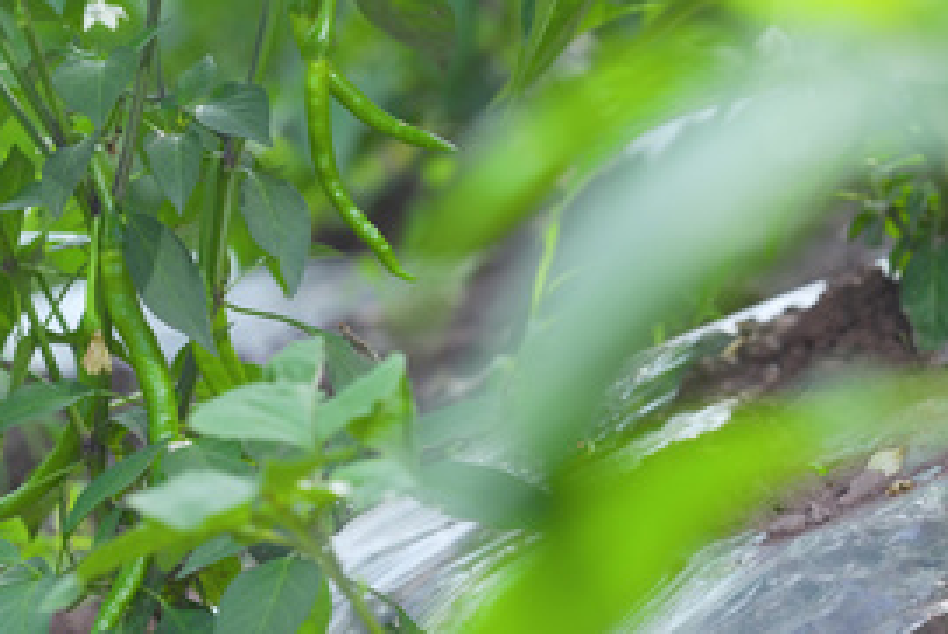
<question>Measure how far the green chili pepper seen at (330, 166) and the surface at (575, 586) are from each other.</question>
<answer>It comes to 57 centimetres.</answer>
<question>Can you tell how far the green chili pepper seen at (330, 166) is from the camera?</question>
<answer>I'd estimate 109 centimetres.</answer>
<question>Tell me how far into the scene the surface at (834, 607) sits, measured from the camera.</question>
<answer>The surface at (834, 607) sits about 104 centimetres away.</answer>
